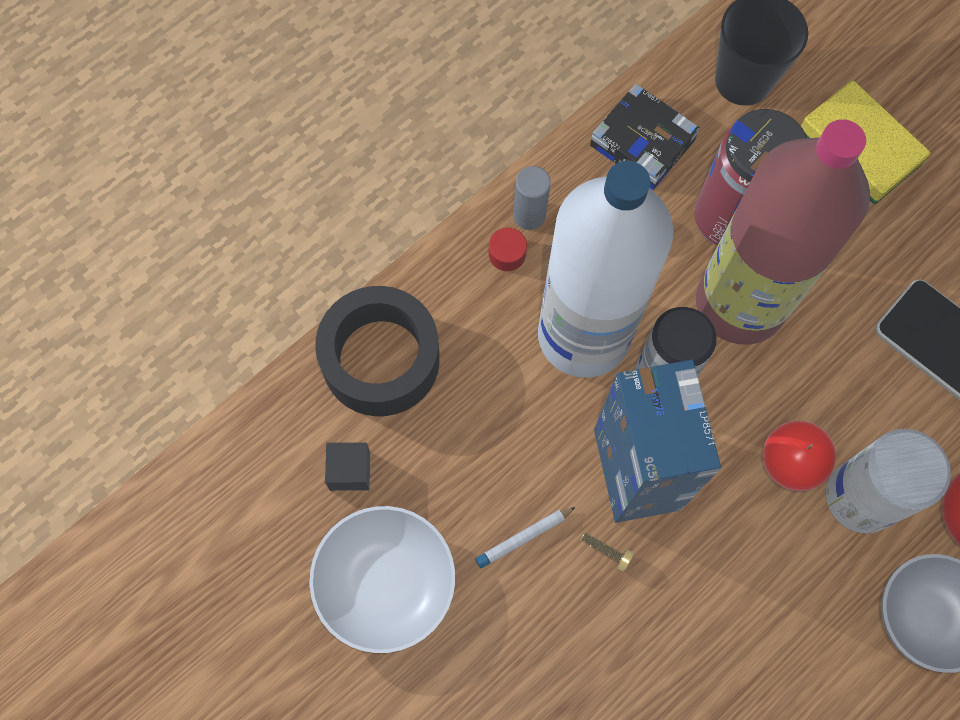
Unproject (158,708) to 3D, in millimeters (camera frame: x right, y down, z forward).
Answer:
(-272, 295, 959)

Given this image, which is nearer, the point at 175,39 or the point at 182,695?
the point at 182,695

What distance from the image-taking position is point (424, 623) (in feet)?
3.170

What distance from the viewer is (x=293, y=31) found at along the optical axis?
2043mm

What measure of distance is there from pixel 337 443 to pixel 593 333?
0.806 ft

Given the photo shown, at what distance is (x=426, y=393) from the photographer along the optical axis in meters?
1.044

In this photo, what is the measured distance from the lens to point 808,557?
1.003m

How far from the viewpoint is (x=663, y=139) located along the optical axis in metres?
1.100

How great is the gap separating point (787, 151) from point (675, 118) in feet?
0.929

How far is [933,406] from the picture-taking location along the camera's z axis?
104.8 centimetres

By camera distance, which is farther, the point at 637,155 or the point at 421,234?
the point at 421,234

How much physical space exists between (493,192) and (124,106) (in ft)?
3.684

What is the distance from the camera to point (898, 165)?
1.096 metres

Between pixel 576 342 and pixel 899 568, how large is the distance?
0.337 meters

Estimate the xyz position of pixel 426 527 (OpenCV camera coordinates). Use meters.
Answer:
(-0.046, 0.145, 0.983)

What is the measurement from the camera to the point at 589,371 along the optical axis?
40.77 inches

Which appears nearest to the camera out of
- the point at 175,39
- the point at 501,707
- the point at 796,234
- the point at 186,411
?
the point at 796,234
